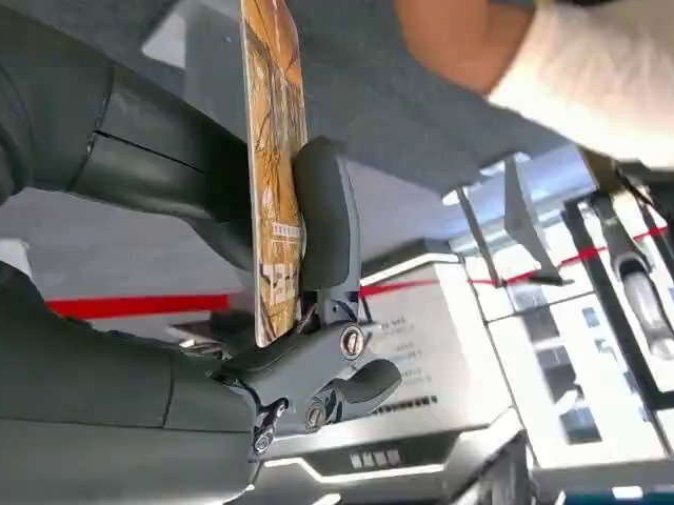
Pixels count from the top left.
- Estimate the camera's range to the spot at pixel (667, 355). (in feet) Digits only.
= 5.2
- Quick check: how far is the spot at pixel (640, 295) from the spot at pixel (667, 187)? (in feet) Digits only.
= 1.3
- What is the distance between the camera and the spot at pixel (667, 187)? (in feet) Digits only.
= 5.3
- Could you estimate how far the spot at pixel (443, 390) is from the camera? (in feet) Digits only.
= 16.9
